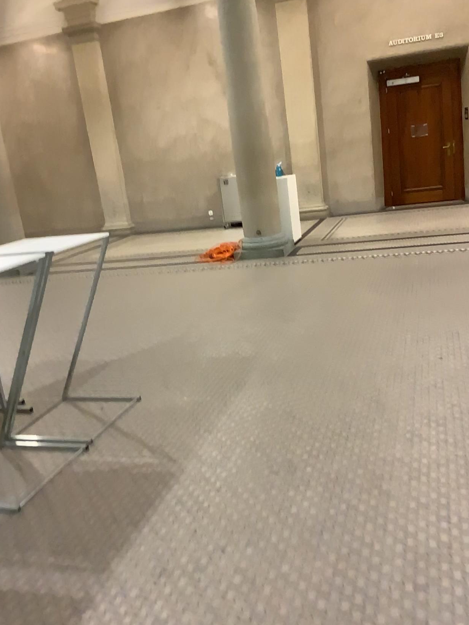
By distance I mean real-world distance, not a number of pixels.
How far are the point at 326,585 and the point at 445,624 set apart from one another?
1.32 ft

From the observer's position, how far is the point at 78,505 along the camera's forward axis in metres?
2.78

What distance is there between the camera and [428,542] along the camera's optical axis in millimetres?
2233

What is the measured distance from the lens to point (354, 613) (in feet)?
6.41

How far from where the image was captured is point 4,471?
3220mm

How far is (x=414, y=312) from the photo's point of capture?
15.9ft

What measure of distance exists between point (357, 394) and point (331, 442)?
1.95 ft

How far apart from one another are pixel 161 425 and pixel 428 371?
5.44 feet

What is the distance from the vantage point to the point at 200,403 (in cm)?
372

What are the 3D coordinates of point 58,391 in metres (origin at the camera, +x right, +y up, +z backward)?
(-1.21, -0.55, -4.22)

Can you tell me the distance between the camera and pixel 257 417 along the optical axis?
11.2 feet

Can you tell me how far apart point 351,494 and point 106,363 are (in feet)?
8.43

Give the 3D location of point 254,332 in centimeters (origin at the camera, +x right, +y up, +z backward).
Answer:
(17, -16, -490)

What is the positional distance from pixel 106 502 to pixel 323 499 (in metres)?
0.97

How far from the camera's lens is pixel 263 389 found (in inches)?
150

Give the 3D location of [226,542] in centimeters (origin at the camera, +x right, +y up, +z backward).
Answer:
(-3, -90, -239)

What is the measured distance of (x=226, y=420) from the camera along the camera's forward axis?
11.3 ft
